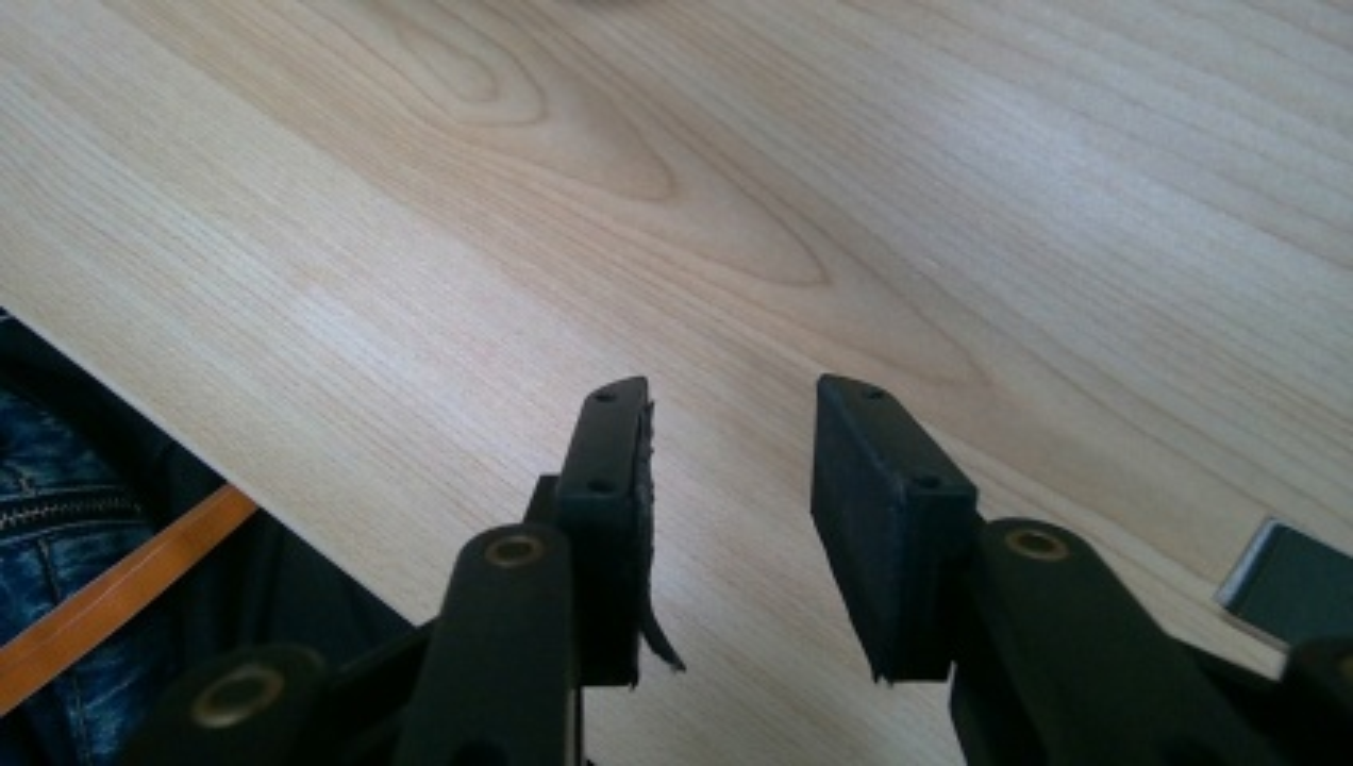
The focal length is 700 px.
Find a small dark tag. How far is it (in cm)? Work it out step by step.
Location: (1297, 582)
Endpoints: (1270, 638), (1319, 545)
Span in pixels = √((1319 − 1270)² + (638 − 545)²) = 105 px
Physical span ≈ 2.1 cm
Distance from the camera = focal length × physical span / span in pixels = 700 × 2.1 / 105 = 14.0 cm
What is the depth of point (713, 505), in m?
0.157
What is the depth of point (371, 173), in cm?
17.0
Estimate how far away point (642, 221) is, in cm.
16.0
